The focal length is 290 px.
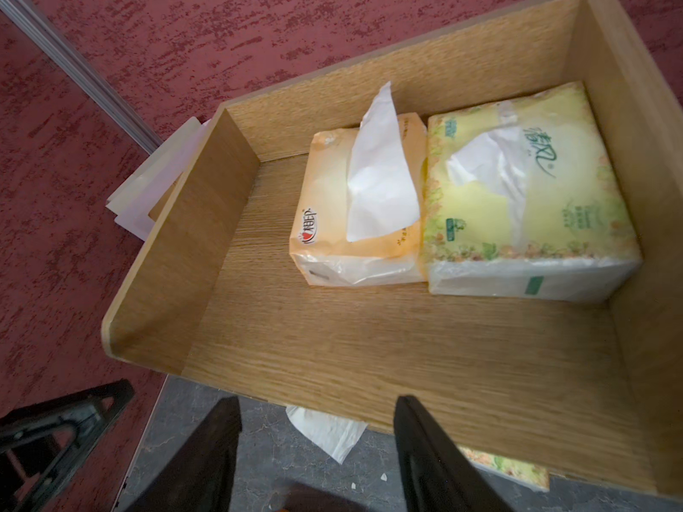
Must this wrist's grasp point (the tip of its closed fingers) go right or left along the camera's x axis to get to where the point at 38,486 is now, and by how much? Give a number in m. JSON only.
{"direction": "left", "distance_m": 0.136}

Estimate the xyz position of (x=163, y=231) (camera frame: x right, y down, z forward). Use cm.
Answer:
(-15.4, -2.0, 23.3)

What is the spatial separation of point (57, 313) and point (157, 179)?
309mm

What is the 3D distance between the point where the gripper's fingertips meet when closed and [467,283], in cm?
12.7

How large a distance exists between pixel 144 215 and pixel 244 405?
384 millimetres

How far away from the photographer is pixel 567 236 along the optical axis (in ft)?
0.515

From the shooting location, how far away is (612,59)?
0.168 meters

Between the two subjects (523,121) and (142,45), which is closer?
(523,121)

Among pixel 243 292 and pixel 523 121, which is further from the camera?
pixel 243 292

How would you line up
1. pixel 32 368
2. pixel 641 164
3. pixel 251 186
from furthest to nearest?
1. pixel 32 368
2. pixel 251 186
3. pixel 641 164

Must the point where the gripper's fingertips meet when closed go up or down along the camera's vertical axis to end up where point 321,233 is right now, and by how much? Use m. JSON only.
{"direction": "up", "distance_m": 0.065}

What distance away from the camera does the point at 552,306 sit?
0.613 ft

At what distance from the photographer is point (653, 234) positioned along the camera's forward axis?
14.1 centimetres

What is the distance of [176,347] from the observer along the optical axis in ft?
0.798

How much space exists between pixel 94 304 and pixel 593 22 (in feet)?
2.624

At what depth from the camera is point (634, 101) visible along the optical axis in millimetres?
151

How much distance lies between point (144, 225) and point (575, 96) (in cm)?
55.3

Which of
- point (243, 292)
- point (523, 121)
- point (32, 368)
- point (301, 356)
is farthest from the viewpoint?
point (32, 368)

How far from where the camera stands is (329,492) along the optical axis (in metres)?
0.449

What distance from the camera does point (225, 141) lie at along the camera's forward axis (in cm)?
30.3

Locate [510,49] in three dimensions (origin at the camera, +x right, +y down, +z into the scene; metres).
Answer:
(0.128, -0.147, 0.231)

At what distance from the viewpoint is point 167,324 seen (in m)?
0.236

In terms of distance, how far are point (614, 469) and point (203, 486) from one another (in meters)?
0.181

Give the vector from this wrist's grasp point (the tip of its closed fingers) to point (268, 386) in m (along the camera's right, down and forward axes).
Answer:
(-0.047, 0.044, 0.122)

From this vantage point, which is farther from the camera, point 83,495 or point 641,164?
point 83,495

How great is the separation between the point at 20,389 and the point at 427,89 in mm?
752

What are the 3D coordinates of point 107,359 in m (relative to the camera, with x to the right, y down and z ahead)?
(-0.514, 0.212, 0.581)
